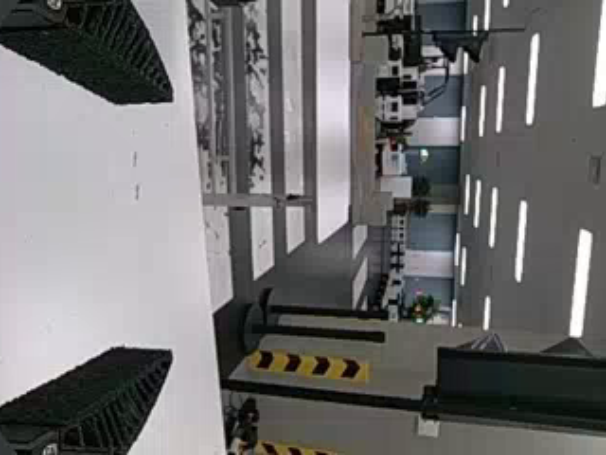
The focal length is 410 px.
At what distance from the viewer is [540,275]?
16.972ft

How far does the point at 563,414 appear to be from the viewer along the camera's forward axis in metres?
1.553

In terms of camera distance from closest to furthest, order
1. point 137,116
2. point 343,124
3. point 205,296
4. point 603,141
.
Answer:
point 137,116, point 205,296, point 343,124, point 603,141

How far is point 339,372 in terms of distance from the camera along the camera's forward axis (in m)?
2.617

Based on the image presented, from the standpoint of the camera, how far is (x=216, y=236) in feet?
7.522

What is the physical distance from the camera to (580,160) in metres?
4.041

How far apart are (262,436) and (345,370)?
0.765 meters

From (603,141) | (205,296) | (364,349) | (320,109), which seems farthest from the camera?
(603,141)

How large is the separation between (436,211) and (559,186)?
6151 mm

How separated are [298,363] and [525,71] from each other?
6075 millimetres

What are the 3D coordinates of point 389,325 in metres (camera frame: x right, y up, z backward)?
(0.657, -0.741, -3.084)

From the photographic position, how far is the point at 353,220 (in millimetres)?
6787

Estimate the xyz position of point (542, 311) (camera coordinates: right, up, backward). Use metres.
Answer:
(3.073, -1.083, -5.063)

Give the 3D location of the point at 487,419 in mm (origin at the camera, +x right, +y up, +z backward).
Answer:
(761, -794, -1641)

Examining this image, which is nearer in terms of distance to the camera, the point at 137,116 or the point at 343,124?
the point at 137,116

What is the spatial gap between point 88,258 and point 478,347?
5.994 feet

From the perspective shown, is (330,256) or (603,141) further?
(330,256)

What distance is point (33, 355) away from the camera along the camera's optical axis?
1.169 feet

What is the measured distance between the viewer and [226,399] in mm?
2455

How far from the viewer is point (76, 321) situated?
40.0 cm

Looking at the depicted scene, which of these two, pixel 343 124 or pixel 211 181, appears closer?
pixel 343 124

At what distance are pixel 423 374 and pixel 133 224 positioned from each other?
8.134 feet

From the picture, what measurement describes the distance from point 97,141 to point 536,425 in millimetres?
1931
